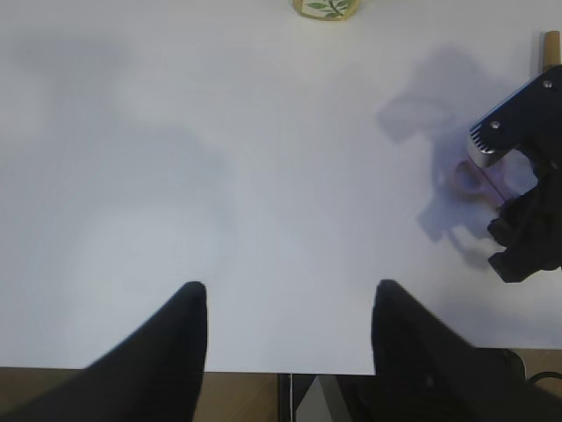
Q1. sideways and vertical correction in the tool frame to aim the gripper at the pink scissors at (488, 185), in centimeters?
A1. Go 17.9 cm right and 5.5 cm down.

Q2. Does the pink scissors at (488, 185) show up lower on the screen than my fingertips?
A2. No.

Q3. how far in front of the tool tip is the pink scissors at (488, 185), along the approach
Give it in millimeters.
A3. Around 262 mm forward.

